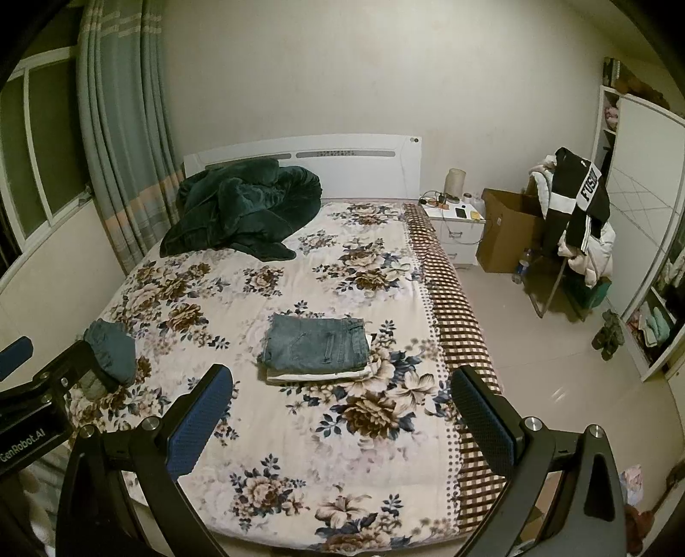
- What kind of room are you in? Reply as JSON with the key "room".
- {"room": "bedroom"}
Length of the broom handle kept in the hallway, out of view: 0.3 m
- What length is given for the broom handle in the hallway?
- 0.3 m
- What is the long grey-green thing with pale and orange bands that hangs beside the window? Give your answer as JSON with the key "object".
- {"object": "curtain"}
- what is distance of the white nightstand at <458, 231> to the camera
A rough figure will do.
- Around 6 ft.
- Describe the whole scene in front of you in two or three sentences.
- A large bed with a floral sheet fills the middle of the room, with a dark green blanket bunched up near the white headboard and folded clothes lying on the sheet. To the right are a small nightstand, a cardboard box, a chair piled with clothes and a white wardrobe. A curtain hangs beside a window on the left, and dark gripper jaws show at the bottom of the view.
